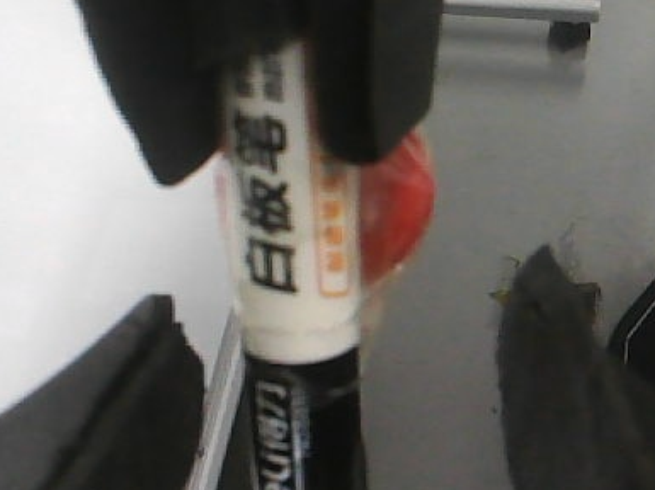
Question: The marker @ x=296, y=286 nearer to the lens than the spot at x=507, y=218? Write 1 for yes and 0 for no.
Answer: 1

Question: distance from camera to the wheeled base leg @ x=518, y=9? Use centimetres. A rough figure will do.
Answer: 114 cm.

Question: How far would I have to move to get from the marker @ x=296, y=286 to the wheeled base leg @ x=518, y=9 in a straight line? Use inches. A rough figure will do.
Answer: 44 in.

